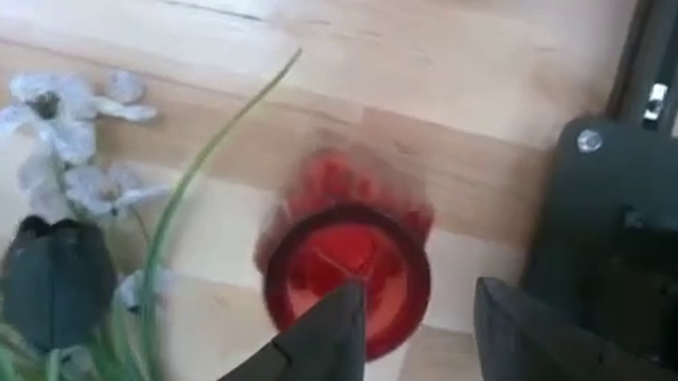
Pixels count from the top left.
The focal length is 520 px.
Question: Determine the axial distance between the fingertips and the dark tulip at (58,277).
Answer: About 5.9 cm.

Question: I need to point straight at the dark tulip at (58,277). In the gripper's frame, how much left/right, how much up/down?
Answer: The gripper should go 11.7 cm to the left and 2.8 cm down.

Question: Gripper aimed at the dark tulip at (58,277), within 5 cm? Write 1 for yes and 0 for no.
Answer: 0

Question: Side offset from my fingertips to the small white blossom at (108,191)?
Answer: 11.0 cm to the left, more or less.

